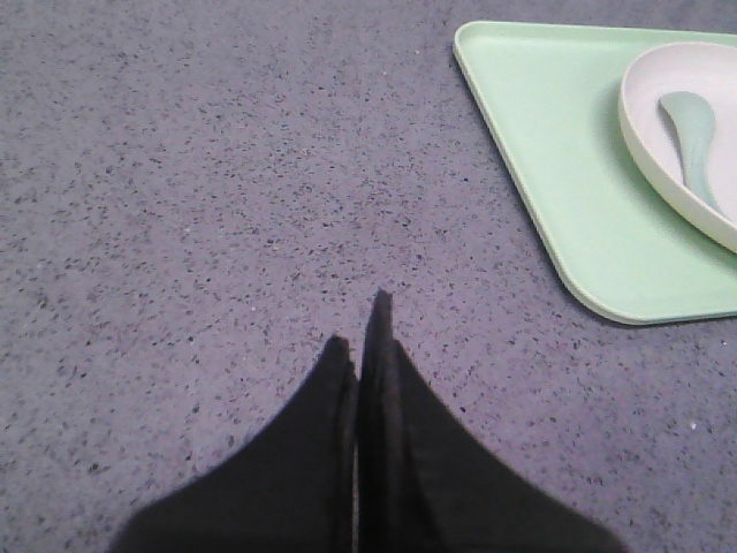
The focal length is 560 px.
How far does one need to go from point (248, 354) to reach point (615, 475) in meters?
0.17

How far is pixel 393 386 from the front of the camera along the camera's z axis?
0.10 meters

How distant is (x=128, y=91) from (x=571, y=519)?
13.81 inches

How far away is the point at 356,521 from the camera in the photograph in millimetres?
110

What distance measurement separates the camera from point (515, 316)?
0.947ft

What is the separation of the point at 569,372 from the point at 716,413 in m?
0.07

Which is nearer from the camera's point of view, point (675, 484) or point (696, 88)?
point (675, 484)

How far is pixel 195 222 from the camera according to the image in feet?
0.95

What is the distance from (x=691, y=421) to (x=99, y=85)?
37.0 cm

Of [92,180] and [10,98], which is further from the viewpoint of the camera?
[10,98]

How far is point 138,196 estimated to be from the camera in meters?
0.29

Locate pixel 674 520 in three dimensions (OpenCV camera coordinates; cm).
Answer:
(12.7, 11.2, 23.7)

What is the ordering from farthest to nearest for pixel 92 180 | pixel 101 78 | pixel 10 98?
pixel 101 78 > pixel 10 98 > pixel 92 180

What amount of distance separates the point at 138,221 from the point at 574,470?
234 mm

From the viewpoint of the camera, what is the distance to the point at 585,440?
0.25m

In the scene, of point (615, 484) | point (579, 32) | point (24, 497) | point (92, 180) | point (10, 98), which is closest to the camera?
point (24, 497)

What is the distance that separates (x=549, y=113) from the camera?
0.40 meters

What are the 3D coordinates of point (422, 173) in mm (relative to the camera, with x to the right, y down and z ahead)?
(32, -47, 344)

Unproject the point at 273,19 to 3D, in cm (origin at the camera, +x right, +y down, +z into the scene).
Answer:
(-7.1, -17.2, 42.2)

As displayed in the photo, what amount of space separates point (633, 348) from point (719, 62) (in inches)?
11.29

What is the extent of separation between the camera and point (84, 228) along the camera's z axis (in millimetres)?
277

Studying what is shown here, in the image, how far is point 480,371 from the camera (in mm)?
265

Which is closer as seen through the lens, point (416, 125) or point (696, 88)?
point (416, 125)
